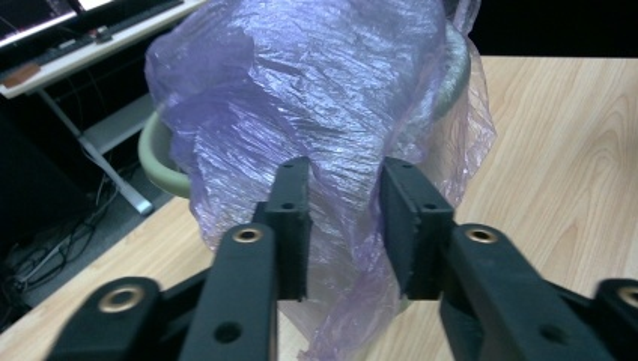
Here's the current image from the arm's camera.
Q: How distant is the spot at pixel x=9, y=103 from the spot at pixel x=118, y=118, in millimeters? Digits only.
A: 504
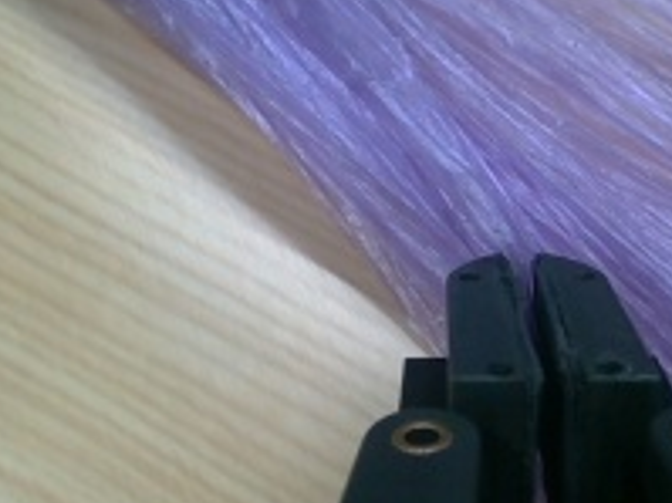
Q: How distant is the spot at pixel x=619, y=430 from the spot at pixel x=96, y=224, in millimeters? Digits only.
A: 95
